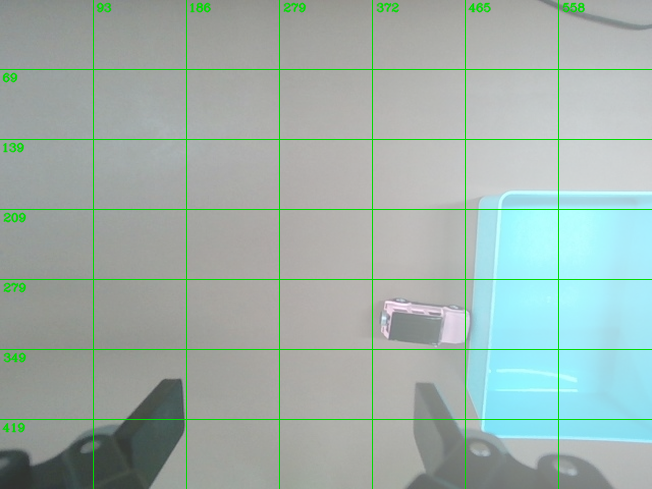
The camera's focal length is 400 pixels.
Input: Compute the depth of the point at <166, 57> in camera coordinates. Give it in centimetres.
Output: 54.1 centimeters.
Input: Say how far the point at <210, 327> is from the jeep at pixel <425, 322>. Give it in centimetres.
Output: 32.2 centimeters.
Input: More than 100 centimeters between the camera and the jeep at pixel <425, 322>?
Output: No.
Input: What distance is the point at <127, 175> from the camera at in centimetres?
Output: 57.1 centimeters.
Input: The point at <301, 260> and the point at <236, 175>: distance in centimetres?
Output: 15.3 centimeters.
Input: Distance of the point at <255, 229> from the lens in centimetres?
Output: 57.8 centimeters.
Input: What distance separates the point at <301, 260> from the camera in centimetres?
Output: 58.3 centimeters.
